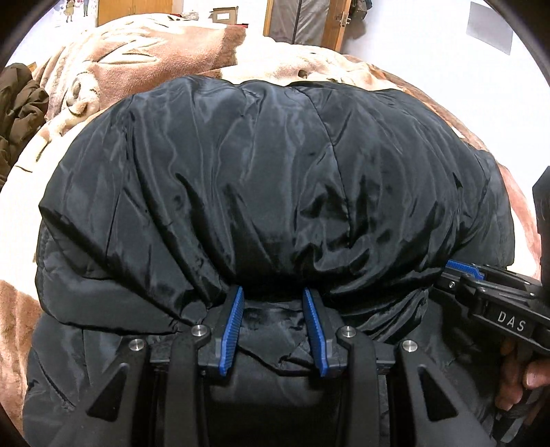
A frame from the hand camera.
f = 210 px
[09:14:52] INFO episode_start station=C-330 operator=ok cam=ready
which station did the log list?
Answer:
C-330
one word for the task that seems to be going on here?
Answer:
Folding
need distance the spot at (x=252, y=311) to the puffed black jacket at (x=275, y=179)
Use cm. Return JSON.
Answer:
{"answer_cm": 6}
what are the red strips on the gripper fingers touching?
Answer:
The strips are blue, not red; they're against the dark fabric.
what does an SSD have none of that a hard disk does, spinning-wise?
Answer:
Spinning platters
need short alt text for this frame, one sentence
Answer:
Grippers with blue-edged fingers handle a shiny black padded garment on a patterned blanket.
